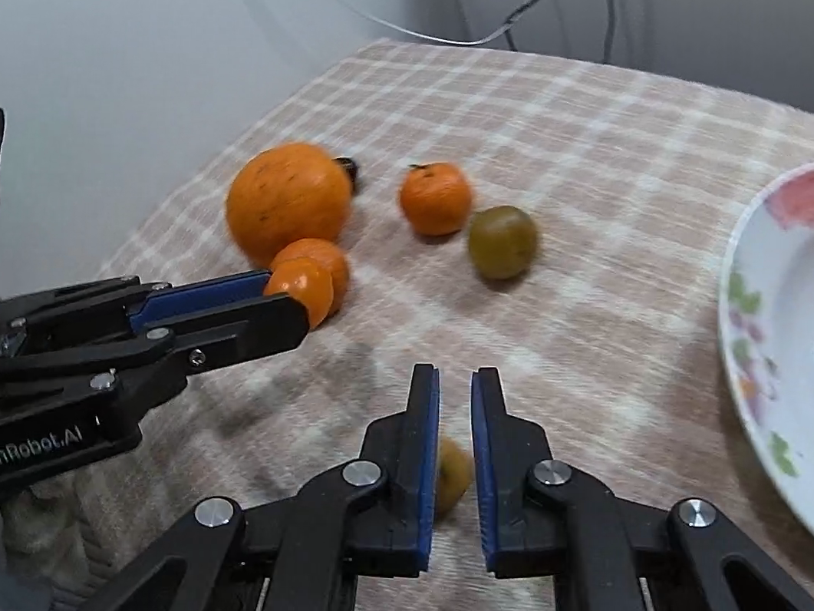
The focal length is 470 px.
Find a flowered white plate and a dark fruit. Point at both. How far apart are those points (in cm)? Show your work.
Flowered white plate: pixel (804, 322), depth ≈ 14.3 cm
Dark fruit: pixel (502, 236), depth ≈ 19.8 cm
Difference in the image plane ≈ 12.0 cm
Depth difference = 19.8 − 14.3 = 5.5 cm
Total distance = √(difference in the image plane² + depth difference²) = √(12.0² + 5.5²) = 13.2 cm
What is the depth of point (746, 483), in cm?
12.0
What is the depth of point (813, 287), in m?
0.15
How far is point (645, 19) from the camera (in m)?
0.41
